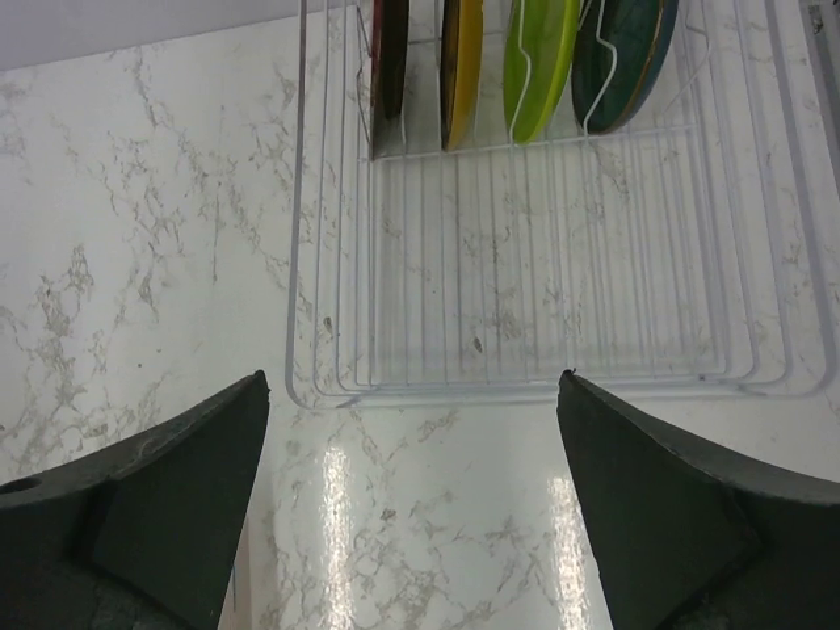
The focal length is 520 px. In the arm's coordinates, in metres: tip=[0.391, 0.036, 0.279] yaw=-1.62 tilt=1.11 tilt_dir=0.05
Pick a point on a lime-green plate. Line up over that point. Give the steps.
Lime-green plate: at (544, 25)
Going straight down, the gripper lands at: (480, 421)
Error right in the image ≈ 0.059 m
Error up in the image ≈ 0.248 m
Image right, in the arm's axes = (cos(yaw), sin(yaw)) = (cos(-1.62), sin(-1.62)) = (-0.049, -0.999)
Image up, in the arm's axes = (-sin(yaw), cos(yaw)) = (0.999, -0.049)
Move = error right · image right + error up · image up = 0.059 · (-0.049, -0.999) + 0.248 · (0.999, -0.049) = (0.245, -0.071) m
Goal = tip + move = (0.391, 0.036) + (0.245, -0.071) = (0.636, -0.035) m
Length of the move = √(0.245² + (-0.071)²) = 0.255 m
Lined up before moving (within 0.02 m)? 0.255 ≥ 0.02, so no
